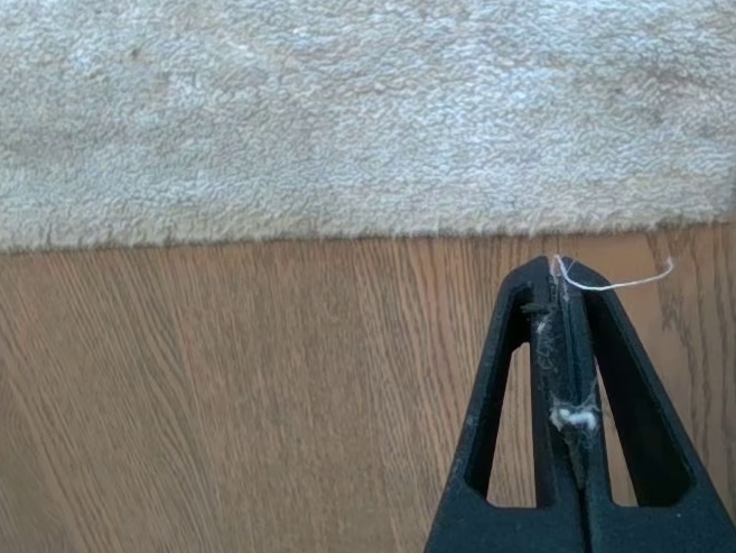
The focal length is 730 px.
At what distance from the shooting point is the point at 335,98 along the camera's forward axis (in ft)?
1.388

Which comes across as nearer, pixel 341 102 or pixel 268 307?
pixel 341 102

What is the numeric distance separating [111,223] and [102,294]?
0.057 meters

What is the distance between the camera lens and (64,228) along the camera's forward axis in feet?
1.608

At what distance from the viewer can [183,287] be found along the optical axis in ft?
1.639

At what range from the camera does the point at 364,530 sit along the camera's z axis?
54.5 centimetres

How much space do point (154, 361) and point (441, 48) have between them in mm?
286

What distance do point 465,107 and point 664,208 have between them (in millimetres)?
125

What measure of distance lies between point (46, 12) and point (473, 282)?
28.1 centimetres

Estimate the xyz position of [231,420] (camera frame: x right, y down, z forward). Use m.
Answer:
(-0.093, 0.102, 0.531)

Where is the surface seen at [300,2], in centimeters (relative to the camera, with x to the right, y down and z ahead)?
(-3.3, -14.4, 41.0)

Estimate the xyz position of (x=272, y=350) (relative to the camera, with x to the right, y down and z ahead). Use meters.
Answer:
(-0.061, 0.051, 0.504)

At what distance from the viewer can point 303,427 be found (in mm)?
522

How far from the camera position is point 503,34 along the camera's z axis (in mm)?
390

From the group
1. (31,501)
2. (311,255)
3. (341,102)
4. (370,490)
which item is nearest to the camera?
(341,102)

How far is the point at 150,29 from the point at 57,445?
1.022ft

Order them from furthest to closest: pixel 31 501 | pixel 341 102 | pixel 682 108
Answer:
1. pixel 31 501
2. pixel 341 102
3. pixel 682 108

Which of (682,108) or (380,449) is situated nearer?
(682,108)

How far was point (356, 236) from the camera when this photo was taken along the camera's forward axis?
44.9 centimetres

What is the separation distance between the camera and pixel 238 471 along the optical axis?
1.793 ft

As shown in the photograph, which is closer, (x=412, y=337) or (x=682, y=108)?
(x=682, y=108)

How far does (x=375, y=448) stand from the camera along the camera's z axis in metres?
0.516

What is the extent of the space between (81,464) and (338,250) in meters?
0.268
